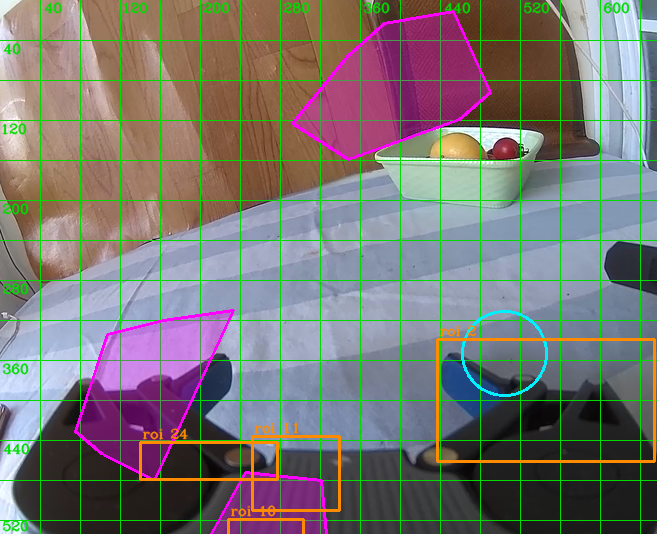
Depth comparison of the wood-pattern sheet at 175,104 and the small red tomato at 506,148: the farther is the wood-pattern sheet.
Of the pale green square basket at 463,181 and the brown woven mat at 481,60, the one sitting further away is the brown woven mat.
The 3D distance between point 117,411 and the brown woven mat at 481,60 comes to 56.5 cm.
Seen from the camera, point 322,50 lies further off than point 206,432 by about 33.9 cm.
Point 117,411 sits 6.7 cm from the camera.
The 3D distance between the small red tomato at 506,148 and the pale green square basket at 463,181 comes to 5.4 cm.
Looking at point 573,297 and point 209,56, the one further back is point 209,56.
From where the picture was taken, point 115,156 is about 44.9 cm away.
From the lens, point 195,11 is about 35.2 cm away.
